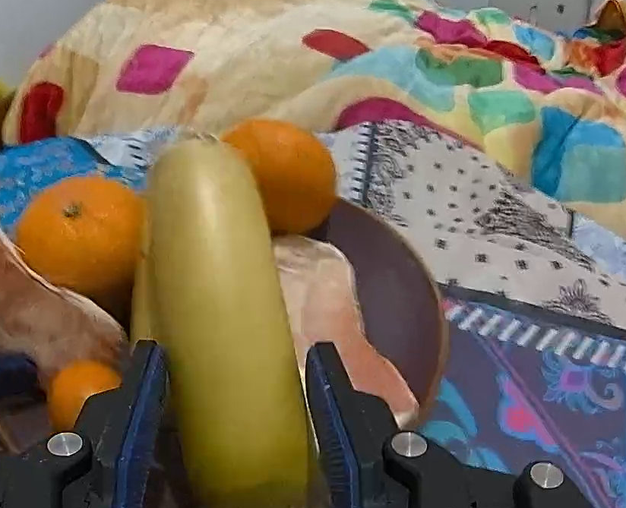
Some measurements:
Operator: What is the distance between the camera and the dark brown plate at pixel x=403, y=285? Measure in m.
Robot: Approximately 0.205 m
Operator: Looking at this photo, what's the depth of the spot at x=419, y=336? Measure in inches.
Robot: Approximately 7.2 in
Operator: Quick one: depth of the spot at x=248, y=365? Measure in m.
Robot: Approximately 0.110 m
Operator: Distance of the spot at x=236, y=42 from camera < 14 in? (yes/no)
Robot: No
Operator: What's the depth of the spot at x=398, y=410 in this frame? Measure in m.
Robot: Approximately 0.147 m
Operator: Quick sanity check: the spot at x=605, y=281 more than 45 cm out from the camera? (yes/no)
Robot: No
